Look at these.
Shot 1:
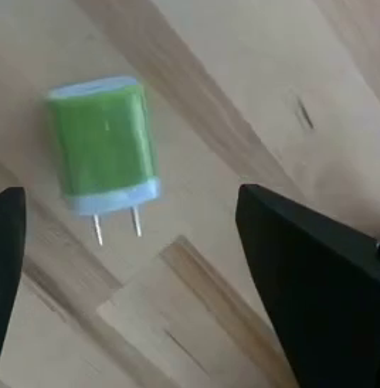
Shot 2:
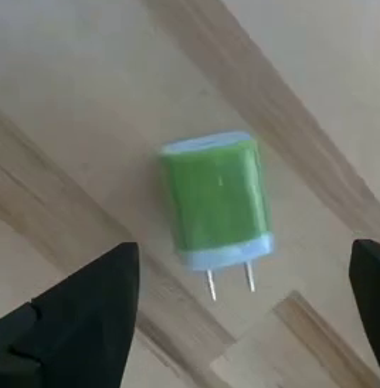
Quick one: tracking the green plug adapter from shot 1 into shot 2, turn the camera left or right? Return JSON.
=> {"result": "right"}
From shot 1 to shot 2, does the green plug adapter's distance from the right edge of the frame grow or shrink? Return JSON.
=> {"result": "shrink"}
